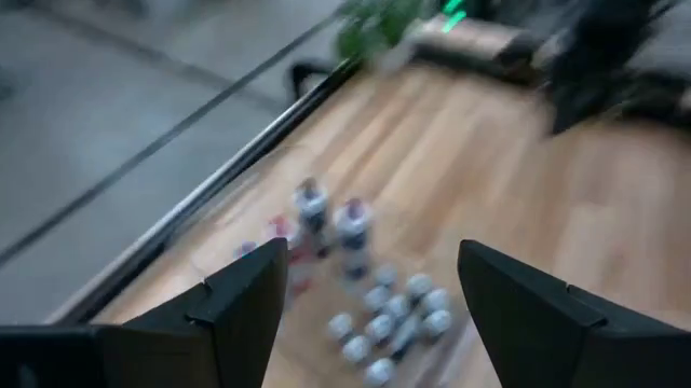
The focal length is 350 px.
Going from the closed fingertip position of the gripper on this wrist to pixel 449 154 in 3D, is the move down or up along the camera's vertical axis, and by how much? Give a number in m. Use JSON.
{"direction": "up", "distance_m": 0.080}

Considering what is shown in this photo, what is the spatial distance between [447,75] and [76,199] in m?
1.799

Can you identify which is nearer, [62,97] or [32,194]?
[32,194]

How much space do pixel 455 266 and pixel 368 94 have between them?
34.4 centimetres

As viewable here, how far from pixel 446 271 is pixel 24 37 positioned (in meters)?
3.766

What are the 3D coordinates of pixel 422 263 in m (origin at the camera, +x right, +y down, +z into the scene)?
(0.085, 0.076, 0.399)

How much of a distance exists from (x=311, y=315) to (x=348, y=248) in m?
0.082

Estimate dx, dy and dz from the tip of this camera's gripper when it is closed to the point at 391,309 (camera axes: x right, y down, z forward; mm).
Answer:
(35, 99, 255)

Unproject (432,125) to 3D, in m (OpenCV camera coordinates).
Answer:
(0.131, -0.111, 0.546)

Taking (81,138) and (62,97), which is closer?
(81,138)

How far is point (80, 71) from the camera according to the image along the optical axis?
93.30 inches

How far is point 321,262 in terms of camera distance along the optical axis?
1.333 ft

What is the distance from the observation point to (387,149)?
519mm

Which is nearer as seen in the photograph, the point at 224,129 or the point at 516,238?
the point at 516,238

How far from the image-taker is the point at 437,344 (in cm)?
34.3

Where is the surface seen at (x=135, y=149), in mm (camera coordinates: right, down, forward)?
(-1134, -254, 1849)

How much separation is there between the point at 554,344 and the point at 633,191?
0.502 metres

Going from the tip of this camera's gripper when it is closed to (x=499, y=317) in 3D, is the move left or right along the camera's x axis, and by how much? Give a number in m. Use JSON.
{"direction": "right", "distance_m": 0.027}

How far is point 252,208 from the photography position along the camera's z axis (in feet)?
1.515

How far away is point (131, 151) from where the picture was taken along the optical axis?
183.9 cm

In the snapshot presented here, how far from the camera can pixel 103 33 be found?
106.65 inches

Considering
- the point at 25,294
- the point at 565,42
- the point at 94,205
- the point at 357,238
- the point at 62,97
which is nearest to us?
the point at 357,238

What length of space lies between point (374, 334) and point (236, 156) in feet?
1.032

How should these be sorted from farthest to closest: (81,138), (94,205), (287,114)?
1. (81,138)
2. (94,205)
3. (287,114)

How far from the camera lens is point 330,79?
615 mm

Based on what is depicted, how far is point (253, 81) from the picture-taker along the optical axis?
2.216m

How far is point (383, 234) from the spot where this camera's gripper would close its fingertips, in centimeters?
32.0
